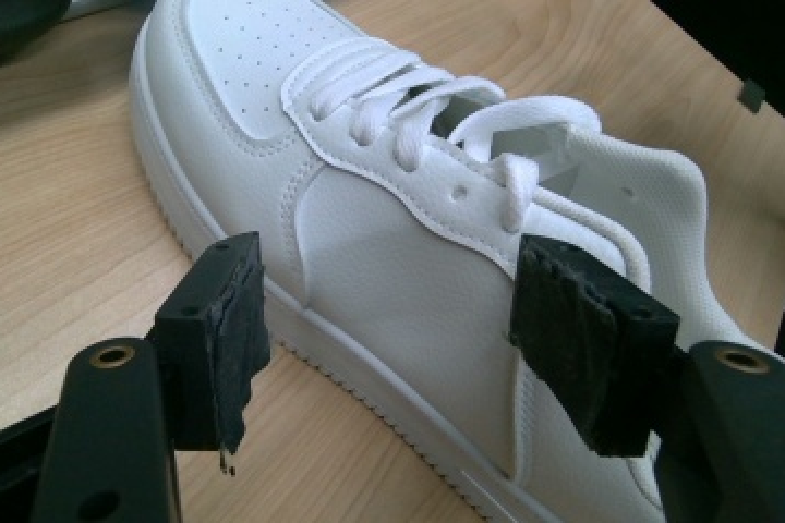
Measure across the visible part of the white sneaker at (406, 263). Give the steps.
Actual span ≈ 10.9 cm
Endpoints: (346, 383), (497, 88)
Apparent span = √((497 - 346)² + (383 - 88)²) = 331 px
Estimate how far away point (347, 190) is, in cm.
13.6
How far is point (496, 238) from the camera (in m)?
0.101
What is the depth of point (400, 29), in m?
0.288
